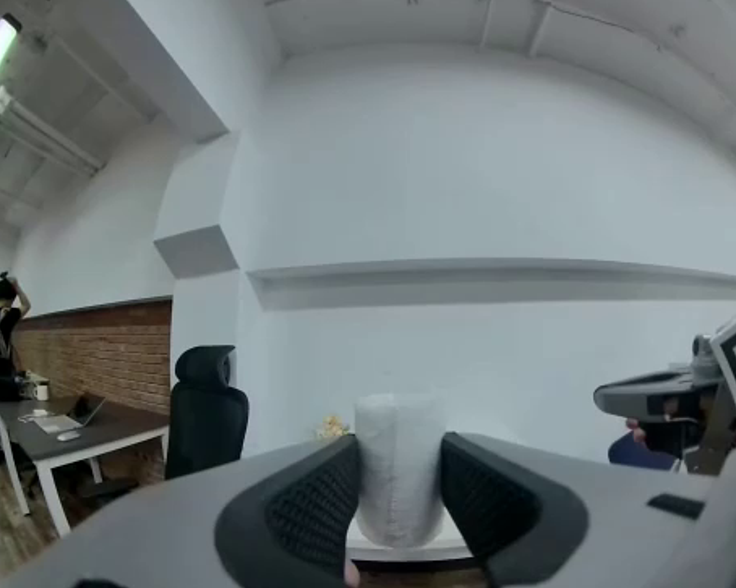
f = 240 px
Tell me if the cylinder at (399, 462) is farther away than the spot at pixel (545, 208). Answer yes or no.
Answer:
no
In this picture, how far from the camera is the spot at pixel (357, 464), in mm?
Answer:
97 mm from the camera.
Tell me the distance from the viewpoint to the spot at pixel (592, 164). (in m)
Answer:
About 0.88 m.
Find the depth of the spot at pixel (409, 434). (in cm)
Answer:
About 9 cm from the camera.
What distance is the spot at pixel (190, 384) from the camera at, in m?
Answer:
The depth is 0.78 m.
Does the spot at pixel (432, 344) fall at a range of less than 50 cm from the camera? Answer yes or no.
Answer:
no
